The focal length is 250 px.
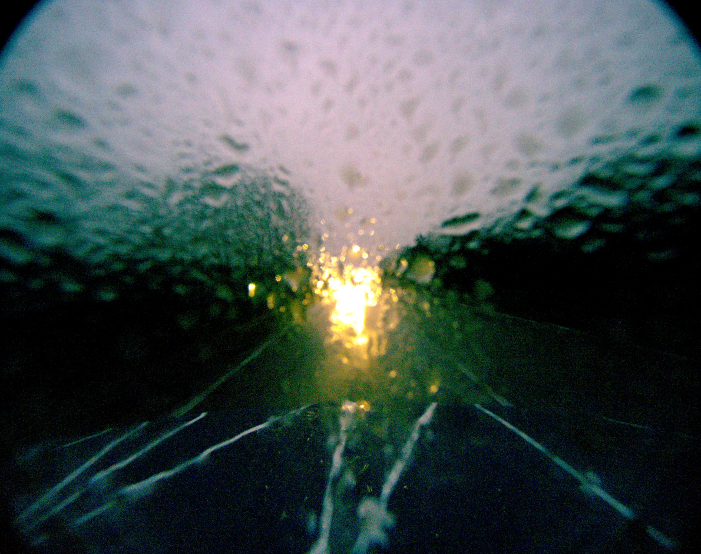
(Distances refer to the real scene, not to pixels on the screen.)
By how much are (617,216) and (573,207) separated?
1755 millimetres

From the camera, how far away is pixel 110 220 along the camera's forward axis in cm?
2506

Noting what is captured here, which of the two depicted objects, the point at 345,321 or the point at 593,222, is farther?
the point at 593,222

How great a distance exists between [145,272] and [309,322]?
20665 millimetres

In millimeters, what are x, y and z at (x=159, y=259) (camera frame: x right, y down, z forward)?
(-16849, -1826, 21588)

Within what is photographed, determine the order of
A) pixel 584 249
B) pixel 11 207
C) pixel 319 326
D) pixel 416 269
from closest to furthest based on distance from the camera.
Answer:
pixel 319 326, pixel 584 249, pixel 11 207, pixel 416 269

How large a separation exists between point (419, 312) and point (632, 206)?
9188mm

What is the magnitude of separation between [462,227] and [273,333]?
26.4 m

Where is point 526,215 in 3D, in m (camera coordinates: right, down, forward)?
(11.39, -4.19, 16.01)

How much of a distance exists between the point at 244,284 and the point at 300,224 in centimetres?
1149

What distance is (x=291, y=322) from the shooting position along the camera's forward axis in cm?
951

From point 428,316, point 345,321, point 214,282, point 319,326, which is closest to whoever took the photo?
point 319,326

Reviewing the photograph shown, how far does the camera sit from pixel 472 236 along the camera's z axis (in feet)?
81.9

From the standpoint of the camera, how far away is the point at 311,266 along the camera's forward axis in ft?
135

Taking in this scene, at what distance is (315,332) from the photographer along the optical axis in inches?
304

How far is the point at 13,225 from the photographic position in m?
19.1

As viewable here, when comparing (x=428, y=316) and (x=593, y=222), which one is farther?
(x=593, y=222)

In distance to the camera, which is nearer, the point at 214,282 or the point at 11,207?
the point at 11,207

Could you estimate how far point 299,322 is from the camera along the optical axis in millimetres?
9530

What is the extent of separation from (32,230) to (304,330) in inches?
922

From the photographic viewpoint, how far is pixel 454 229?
90.8 feet

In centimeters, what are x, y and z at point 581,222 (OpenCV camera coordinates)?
(1216, -301, 1303)

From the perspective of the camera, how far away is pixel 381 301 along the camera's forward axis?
53.2 ft
